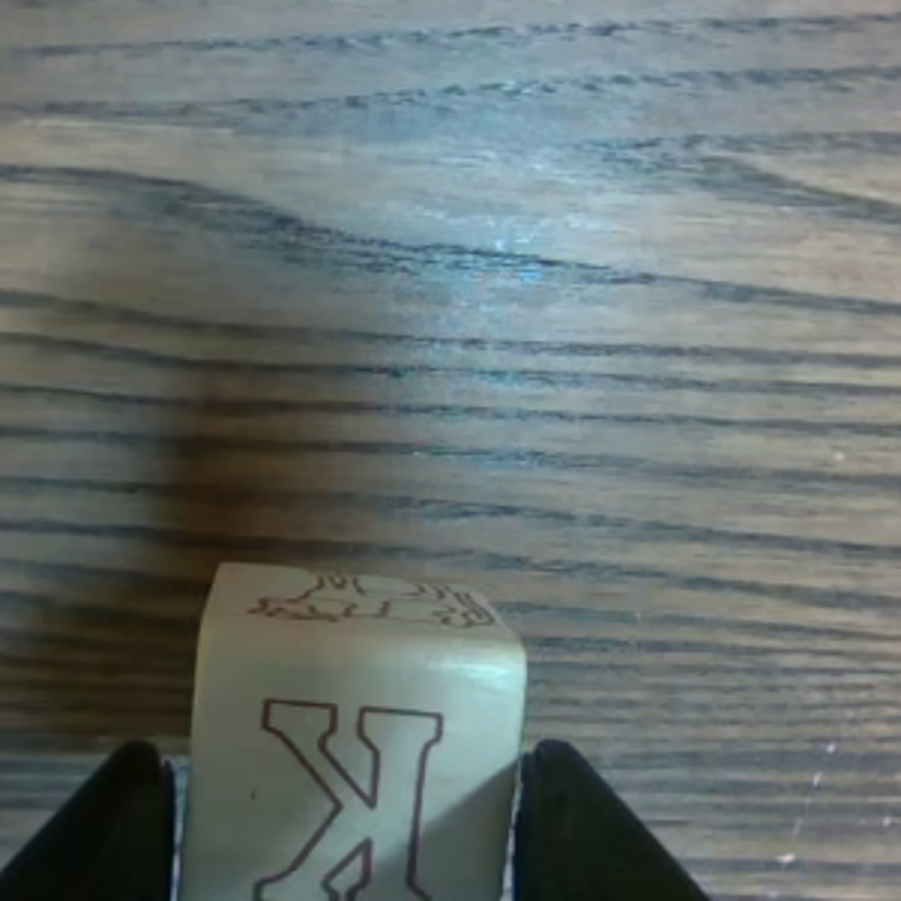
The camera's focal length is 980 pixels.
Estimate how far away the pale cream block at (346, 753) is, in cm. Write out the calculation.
Physical span ≈ 2.9 cm
Edges: (193, 740), (512, 769)
Apparent span = √((512 − 193)² + (769 − 740)²) = 320 px
Distance = focal length × physical span / apparent span = 980 × 2.9 / 320 = 8.9 cm
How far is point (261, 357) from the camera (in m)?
0.115
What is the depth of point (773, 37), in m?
0.114
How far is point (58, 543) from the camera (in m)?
0.116
